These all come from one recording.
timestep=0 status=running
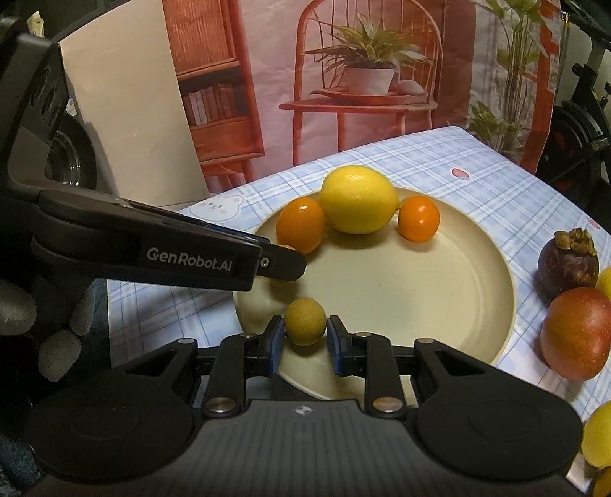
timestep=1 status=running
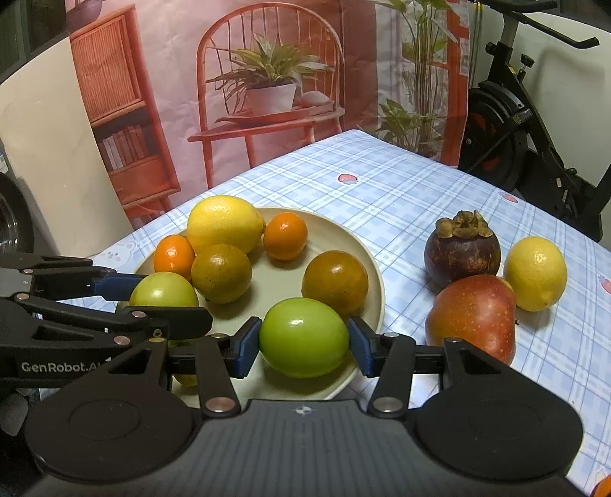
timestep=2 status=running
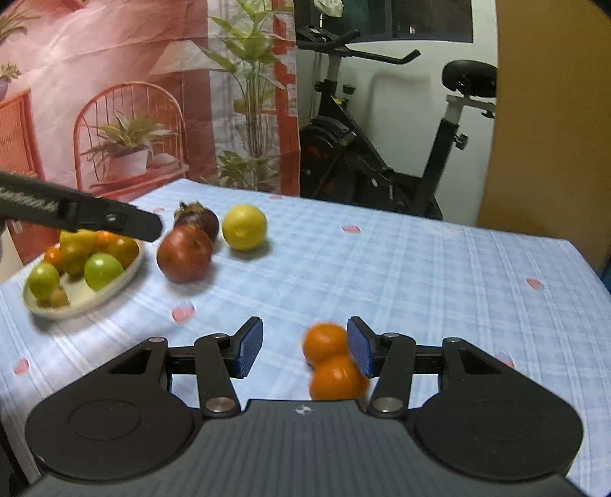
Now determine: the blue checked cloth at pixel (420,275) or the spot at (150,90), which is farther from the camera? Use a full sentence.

Comparing the blue checked cloth at pixel (420,275) with the spot at (150,90), the object at greater depth is the spot at (150,90).

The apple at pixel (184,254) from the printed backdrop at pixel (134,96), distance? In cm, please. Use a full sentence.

The distance separating the apple at pixel (184,254) and the printed backdrop at pixel (134,96) is roughly 82.8 cm.

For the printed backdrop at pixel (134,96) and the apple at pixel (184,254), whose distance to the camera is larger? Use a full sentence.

Out of the printed backdrop at pixel (134,96) and the apple at pixel (184,254), the one further from the camera is the printed backdrop.

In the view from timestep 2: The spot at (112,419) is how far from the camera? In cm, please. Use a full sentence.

The spot at (112,419) has a depth from the camera of 4.2 cm.

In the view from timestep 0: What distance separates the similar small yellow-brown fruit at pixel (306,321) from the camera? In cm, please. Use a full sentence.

The similar small yellow-brown fruit at pixel (306,321) has a depth from the camera of 13.3 cm.

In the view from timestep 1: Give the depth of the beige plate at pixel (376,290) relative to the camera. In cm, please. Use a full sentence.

The z-distance from the camera to the beige plate at pixel (376,290) is 17.9 cm.

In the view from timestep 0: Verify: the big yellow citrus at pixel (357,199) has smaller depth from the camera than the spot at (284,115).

yes

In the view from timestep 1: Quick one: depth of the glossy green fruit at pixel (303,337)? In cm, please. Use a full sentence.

The camera sees the glossy green fruit at pixel (303,337) at a depth of 12.4 cm.

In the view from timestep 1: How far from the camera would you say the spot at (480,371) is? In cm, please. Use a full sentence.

The spot at (480,371) sits 6.6 cm from the camera.

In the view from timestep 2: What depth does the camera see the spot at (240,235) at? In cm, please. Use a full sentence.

In camera coordinates, the spot at (240,235) has a depth of 33.1 cm.

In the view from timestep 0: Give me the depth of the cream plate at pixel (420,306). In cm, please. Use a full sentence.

Measured from the camera, the cream plate at pixel (420,306) is 18.3 cm away.

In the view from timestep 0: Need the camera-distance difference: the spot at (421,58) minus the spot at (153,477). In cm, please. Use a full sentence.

With the spot at (153,477) set to zero depth, the spot at (421,58) sits at 58.9 cm.

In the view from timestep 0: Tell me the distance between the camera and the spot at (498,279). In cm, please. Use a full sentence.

The spot at (498,279) has a depth from the camera of 16.9 cm.

